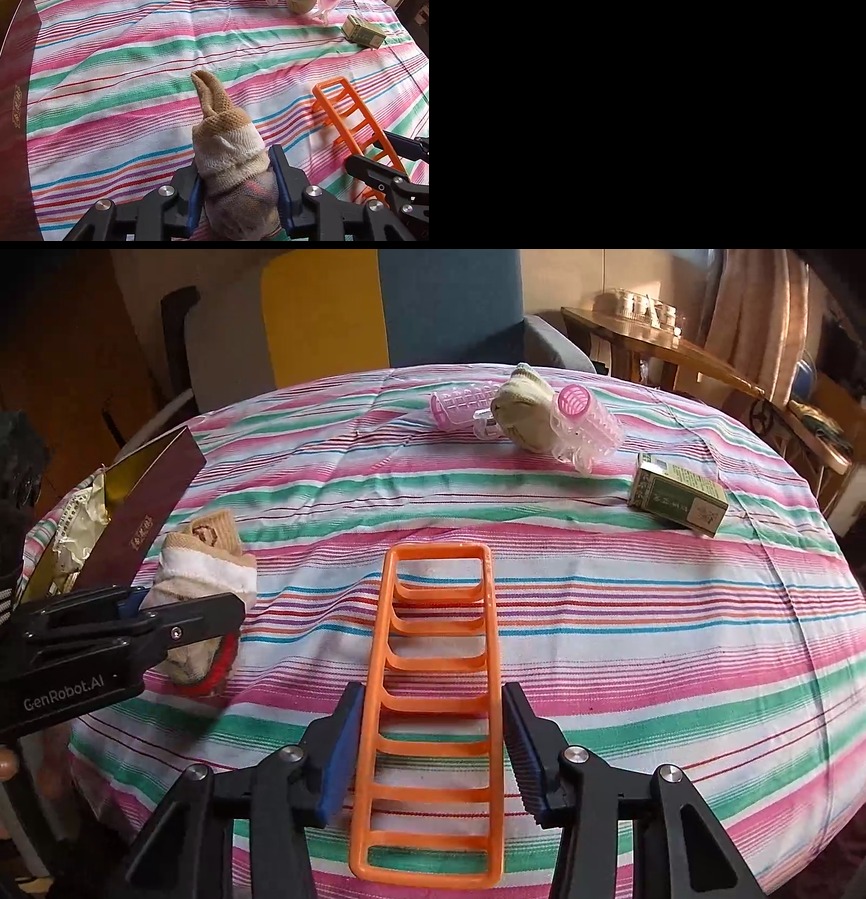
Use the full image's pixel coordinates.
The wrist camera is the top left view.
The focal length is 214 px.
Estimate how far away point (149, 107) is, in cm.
15.0
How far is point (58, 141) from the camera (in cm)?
11.0
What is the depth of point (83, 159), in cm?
11.2
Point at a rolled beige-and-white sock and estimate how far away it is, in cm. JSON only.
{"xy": [230, 164], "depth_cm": 8.4}
